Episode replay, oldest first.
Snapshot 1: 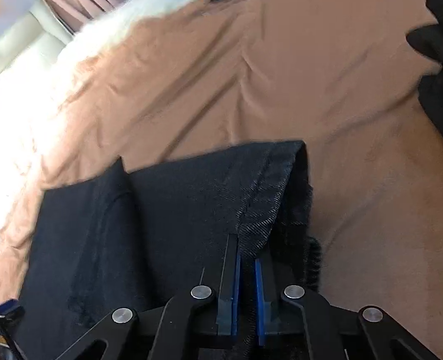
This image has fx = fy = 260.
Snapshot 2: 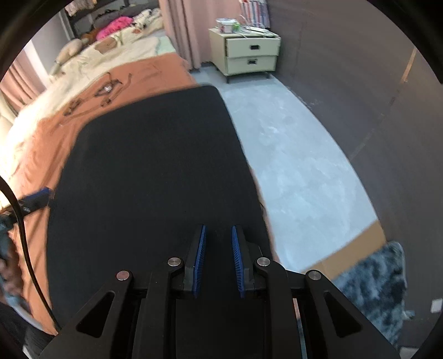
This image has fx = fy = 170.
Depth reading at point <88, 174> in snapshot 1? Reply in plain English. Approximately 45.4 cm.
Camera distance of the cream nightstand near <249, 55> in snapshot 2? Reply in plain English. 98.1 cm.
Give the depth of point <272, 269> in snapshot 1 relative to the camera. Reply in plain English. I'd say 9.1 cm.
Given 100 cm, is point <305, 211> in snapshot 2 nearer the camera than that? Yes
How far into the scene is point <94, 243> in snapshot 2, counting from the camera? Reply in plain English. Depth: 15.1 cm.
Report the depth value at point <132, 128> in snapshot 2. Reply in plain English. The camera is 21.4 cm from point <132, 128> in snapshot 2.
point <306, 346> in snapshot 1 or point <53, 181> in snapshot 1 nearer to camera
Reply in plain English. Point <306, 346> in snapshot 1 is in front.
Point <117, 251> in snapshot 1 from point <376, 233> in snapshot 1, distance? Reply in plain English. Best guess: 20.2 cm.
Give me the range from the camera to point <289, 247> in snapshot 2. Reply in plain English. 64.1 cm, roughly.
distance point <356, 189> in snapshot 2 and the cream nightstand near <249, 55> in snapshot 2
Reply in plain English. Just about 112.1 cm.
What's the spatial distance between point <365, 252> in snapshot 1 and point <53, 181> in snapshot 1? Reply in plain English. It's about 65.1 cm.
